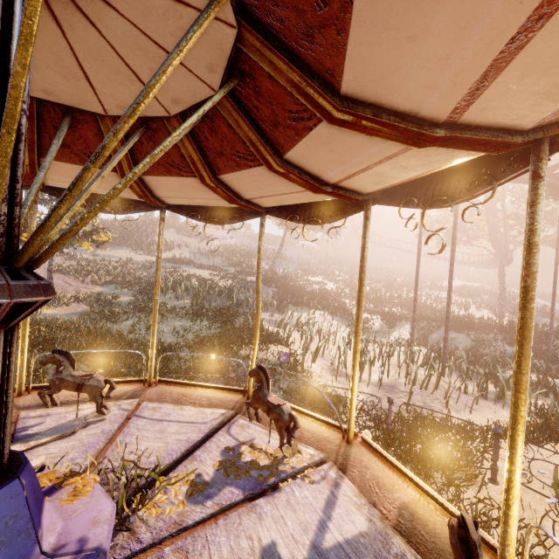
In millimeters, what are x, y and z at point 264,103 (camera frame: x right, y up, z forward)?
(-126, 1451, 2305)

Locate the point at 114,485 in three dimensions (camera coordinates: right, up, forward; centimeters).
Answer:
(-175, -219, 297)

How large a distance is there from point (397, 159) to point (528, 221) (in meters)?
1.12

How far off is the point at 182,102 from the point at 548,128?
301cm

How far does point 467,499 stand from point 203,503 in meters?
4.58

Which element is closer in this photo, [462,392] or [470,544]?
[470,544]

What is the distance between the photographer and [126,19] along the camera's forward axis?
6.62 feet

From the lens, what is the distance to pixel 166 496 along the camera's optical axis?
2867 millimetres

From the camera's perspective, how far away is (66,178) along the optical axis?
384 cm

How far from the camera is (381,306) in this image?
2683cm

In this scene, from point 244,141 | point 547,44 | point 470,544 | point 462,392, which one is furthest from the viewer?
point 462,392

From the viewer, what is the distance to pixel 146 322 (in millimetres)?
12695

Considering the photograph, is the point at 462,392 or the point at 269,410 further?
the point at 462,392

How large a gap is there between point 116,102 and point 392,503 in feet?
16.3

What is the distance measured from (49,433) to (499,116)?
5.74m

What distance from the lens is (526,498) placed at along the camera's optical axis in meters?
5.07

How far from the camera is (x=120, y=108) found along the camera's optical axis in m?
2.86

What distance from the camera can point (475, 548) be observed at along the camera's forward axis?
1447mm

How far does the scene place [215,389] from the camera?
17.6ft

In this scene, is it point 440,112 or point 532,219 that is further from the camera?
point 532,219

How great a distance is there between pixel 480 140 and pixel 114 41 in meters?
2.90

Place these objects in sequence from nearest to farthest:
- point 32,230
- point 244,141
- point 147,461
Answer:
point 244,141 → point 147,461 → point 32,230

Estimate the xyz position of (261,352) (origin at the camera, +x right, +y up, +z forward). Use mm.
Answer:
(-673, -2740, 10500)
